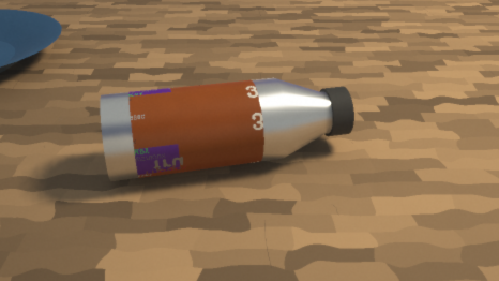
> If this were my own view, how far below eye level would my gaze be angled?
30 degrees.
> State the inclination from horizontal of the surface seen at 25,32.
24 degrees.
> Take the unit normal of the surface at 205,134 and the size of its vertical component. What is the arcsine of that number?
18 degrees.
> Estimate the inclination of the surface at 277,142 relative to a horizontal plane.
84 degrees.
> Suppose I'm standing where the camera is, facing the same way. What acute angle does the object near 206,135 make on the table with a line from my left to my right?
12 degrees.
